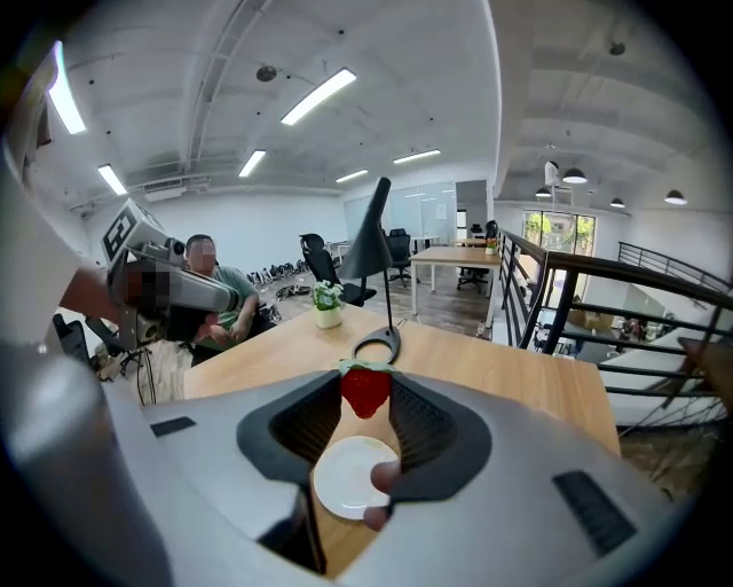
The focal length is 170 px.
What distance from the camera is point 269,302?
3.226 metres

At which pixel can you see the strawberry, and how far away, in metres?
[368, 392], 0.100 metres

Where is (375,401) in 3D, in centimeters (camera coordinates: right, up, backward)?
(0.4, -7.3, -9.9)

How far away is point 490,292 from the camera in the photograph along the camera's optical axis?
233.5 cm

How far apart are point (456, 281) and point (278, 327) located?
10.550 feet

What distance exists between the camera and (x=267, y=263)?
4.719 metres

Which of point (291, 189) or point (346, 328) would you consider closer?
point (346, 328)

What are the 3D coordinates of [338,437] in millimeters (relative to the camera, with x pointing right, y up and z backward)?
(-62, -306, -288)

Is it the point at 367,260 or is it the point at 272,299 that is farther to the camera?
the point at 272,299

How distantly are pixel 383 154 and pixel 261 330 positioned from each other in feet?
19.414

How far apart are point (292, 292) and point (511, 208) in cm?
730.5

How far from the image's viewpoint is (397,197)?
5.140 m

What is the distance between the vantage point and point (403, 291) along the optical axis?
2.984 metres

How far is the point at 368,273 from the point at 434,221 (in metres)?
5.240

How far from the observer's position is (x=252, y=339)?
64.7cm

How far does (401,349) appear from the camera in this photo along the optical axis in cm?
53.9

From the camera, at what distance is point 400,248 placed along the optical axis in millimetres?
3421

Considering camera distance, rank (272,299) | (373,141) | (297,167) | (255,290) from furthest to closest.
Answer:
(297,167) → (373,141) → (272,299) → (255,290)
